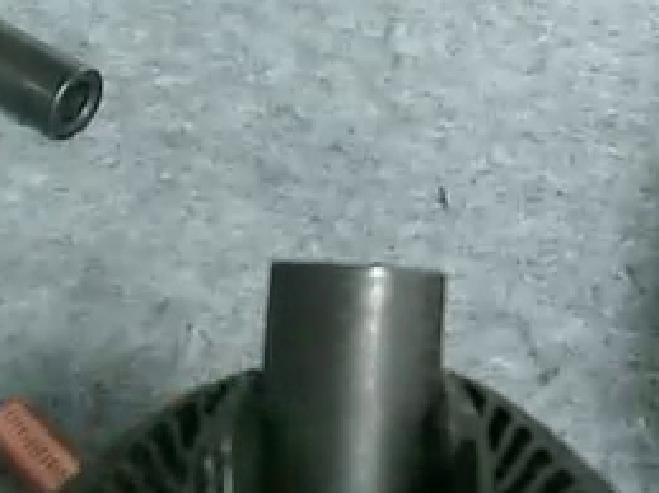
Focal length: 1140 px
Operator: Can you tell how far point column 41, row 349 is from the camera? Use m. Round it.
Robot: ~0.23 m
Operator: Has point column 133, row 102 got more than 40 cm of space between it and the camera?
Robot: no
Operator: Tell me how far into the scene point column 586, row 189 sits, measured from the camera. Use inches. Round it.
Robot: ~11 in
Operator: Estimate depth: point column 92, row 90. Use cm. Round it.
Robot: ~27 cm
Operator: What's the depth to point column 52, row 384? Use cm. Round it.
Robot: ~22 cm
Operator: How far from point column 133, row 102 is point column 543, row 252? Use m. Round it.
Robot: ~0.10 m
